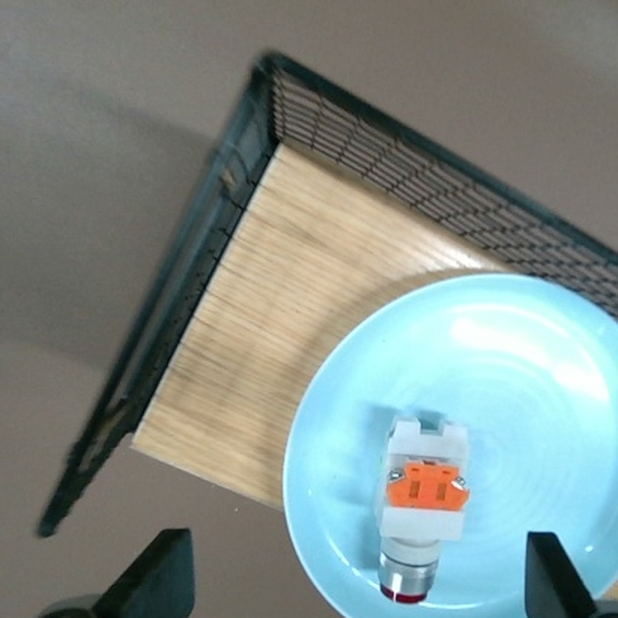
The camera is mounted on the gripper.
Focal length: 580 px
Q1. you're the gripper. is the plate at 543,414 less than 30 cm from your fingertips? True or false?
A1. True

